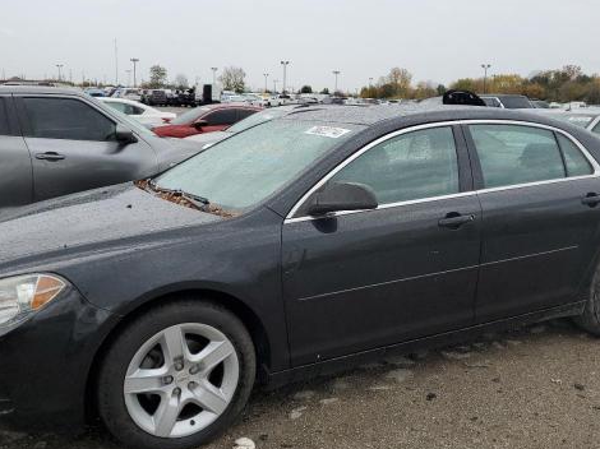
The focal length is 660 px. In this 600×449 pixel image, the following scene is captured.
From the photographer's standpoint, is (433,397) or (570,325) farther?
(570,325)

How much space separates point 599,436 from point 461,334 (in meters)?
0.88

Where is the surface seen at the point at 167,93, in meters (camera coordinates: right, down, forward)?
(-11.89, -11.77, 59.73)

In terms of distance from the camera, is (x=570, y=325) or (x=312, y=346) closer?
(x=312, y=346)

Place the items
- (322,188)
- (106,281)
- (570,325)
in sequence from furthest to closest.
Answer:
(570,325) → (322,188) → (106,281)

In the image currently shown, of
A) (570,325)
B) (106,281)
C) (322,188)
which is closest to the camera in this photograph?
(106,281)

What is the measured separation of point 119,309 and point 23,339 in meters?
0.39

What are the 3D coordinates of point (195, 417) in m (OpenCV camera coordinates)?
(-0.48, 0.89, 3.00)

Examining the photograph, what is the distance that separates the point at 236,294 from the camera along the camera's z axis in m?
2.98

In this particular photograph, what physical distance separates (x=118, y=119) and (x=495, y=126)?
415 centimetres

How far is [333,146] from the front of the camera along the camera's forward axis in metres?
3.45

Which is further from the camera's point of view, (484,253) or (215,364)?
(484,253)

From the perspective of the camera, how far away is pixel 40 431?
2.76 meters

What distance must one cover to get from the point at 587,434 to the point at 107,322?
2.30 m

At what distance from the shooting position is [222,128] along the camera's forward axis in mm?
12222

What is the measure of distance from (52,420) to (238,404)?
0.82 m

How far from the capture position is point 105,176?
6392 millimetres

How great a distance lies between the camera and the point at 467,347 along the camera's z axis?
13.8ft

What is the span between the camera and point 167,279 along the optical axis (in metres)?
2.83

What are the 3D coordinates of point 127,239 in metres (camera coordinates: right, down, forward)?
(-0.77, 0.07, 2.94)

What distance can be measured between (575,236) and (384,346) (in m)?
1.45

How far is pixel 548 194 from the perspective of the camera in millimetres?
3911

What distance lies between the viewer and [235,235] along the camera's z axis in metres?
3.06
